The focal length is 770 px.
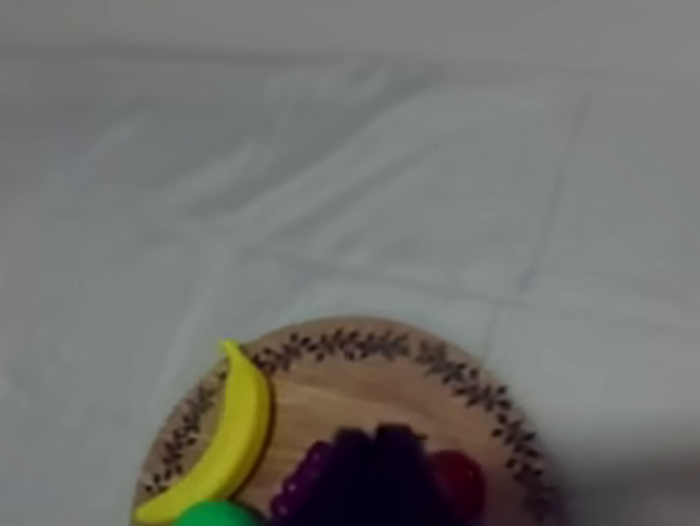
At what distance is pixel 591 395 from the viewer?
0.467 m

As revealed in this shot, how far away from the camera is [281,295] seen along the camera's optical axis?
0.581m

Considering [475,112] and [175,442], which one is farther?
[475,112]

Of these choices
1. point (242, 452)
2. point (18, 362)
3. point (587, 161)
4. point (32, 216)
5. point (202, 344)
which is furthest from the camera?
point (32, 216)

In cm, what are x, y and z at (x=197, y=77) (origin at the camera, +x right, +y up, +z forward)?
(-15.1, 18.2, 72.6)

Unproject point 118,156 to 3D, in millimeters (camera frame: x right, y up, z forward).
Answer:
(-226, 104, 716)

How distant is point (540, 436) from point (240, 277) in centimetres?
26.7

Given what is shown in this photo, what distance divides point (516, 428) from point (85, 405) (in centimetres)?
35.4

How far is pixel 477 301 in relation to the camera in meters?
0.524

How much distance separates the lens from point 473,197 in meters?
0.563

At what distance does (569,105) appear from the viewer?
22.52 inches

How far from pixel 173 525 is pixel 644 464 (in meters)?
0.302

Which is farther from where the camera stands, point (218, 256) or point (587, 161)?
point (218, 256)

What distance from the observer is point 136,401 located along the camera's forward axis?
586 mm

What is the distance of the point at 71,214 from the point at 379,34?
337mm

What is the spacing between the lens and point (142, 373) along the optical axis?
23.44 inches

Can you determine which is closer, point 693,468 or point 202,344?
point 693,468

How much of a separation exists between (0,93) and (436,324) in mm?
635

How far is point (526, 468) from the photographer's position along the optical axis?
1.480 feet

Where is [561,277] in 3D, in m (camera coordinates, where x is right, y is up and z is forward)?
(0.145, -0.010, 0.511)

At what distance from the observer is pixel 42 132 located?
0.781m

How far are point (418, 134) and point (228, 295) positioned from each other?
0.649ft

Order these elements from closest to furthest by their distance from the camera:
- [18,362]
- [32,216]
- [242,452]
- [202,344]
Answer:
[242,452]
[202,344]
[18,362]
[32,216]
